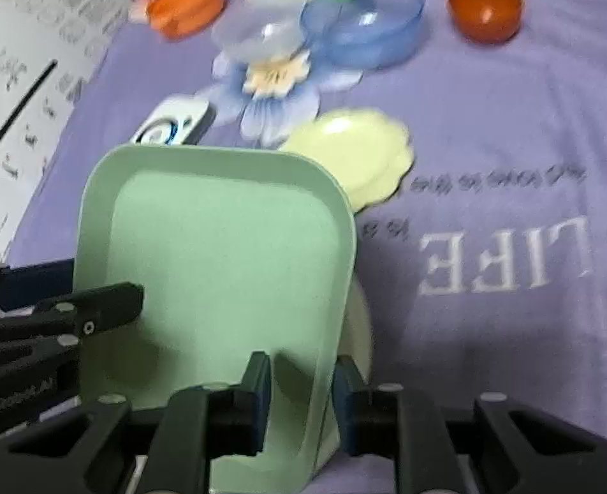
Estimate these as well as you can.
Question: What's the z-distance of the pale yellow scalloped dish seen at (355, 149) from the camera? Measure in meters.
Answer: It's about 0.323 metres away.

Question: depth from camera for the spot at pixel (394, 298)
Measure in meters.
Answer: Roughly 0.263 metres.

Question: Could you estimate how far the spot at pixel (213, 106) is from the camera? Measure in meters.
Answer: The camera is 0.406 metres from the spot at pixel (213, 106).

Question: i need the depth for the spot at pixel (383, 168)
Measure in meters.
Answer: Estimated at 0.306 metres.

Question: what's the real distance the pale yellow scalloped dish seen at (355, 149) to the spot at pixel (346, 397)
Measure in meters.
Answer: They're about 0.245 metres apart.

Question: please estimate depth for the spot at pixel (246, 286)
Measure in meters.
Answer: 0.178 metres or so.

